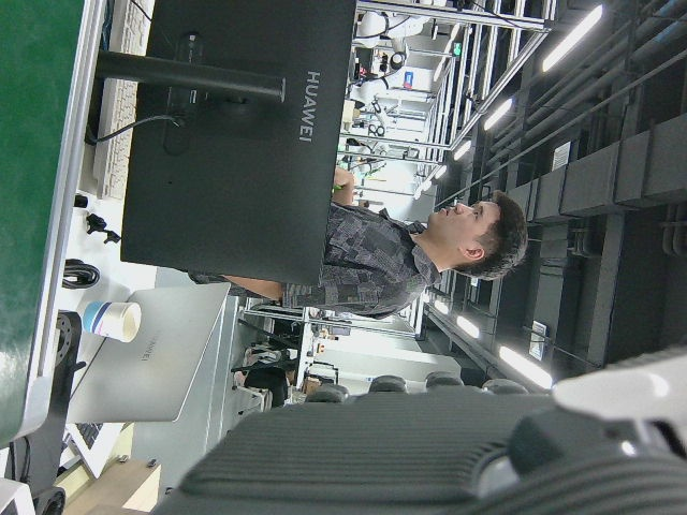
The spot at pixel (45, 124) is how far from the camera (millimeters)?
around 289 mm
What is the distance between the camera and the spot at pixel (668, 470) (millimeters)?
around 64 mm
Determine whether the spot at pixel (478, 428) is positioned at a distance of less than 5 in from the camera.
yep
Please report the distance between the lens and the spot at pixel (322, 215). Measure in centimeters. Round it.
around 77 cm
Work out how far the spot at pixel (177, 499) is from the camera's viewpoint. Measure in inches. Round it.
around 3 in
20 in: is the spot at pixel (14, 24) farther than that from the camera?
nope
